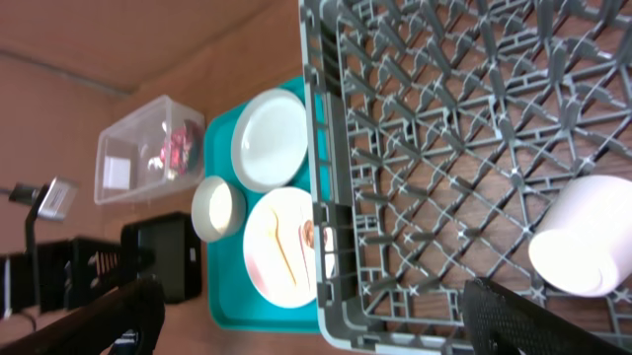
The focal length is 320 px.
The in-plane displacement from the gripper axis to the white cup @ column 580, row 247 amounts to 7.5 in to the right and 2.8 in down.
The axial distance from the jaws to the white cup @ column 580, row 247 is 4.6 in.
